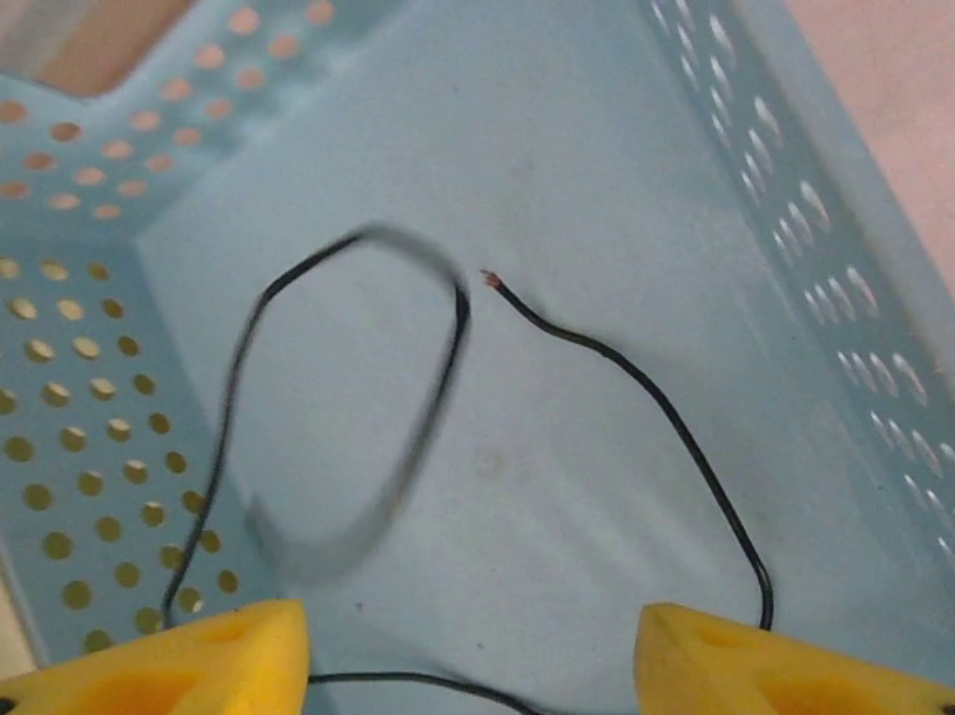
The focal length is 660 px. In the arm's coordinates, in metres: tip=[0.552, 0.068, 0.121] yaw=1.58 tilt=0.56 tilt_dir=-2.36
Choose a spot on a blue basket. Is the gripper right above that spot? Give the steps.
Blue basket: at (656, 165)
Spot straight below the gripper: (611, 492)
Offset right in the picture ≈ 0.011 m
Offset up in the picture ≈ 0.089 m
Picture right, in the arm's axes = (cos(yaw), sin(yaw)) = (cos(1.58), sin(1.58)) = (-0.009, 1.000)
Picture up, in the arm's axes = (-sin(yaw), cos(yaw)) = (-1.000, -0.009)
Move = offset right × picture right + offset up × picture up = 0.011 × (-0.009, 1.000) + 0.089 × (-1.000, -0.009) = (-0.089, 0.010) m
Target = tip + move = (0.552, 0.068) + (-0.089, 0.010) = (0.463, 0.078) m
Distance to move = √((-0.089)² + 0.010²) = 0.090 m
Lined up (within 0.02 m)? 0.090 ≥ 0.02, so no
